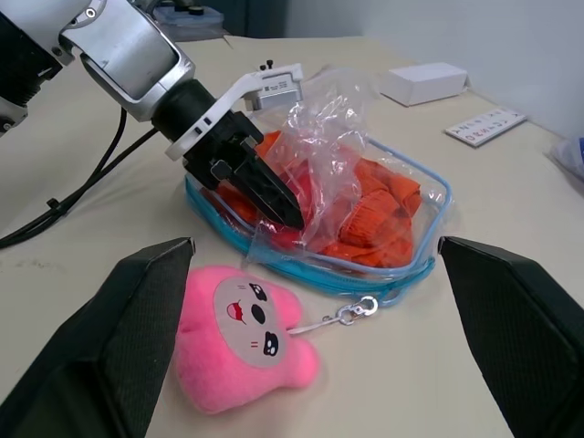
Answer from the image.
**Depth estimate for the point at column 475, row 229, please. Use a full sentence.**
The camera sees the point at column 475, row 229 at a depth of 38.3 centimeters.

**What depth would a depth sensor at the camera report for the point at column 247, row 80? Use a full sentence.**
From the lens, the point at column 247, row 80 is about 25.5 centimeters away.

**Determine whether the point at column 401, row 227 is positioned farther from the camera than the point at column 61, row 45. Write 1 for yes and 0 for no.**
1

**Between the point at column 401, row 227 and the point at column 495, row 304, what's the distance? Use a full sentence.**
The vector from the point at column 401, row 227 to the point at column 495, row 304 has a length of 26.3 centimeters.

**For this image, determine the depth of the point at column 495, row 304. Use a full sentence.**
The distance from the camera to the point at column 495, row 304 comes out to 7.6 centimeters.

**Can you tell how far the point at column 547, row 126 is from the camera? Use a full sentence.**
Seen from the camera, the point at column 547, row 126 lies at a depth of 66.1 centimeters.

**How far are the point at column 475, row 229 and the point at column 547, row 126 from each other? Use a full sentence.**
Between the point at column 475, row 229 and the point at column 547, row 126, the distance is 43.3 centimeters.

